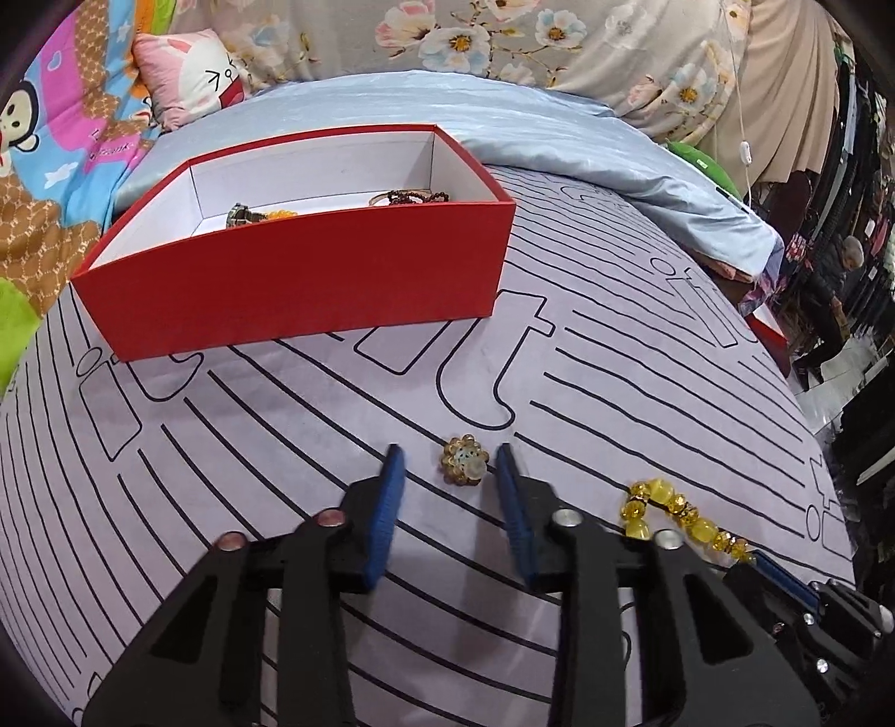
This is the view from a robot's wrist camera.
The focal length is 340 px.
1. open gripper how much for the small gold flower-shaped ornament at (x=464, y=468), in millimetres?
18 mm.
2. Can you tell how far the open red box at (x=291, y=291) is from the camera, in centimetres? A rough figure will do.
14 cm.
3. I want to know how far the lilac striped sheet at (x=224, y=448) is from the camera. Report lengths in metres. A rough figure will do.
0.12 m.
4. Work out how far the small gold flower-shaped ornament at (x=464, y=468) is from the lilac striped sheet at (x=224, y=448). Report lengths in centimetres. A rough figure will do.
10 cm.
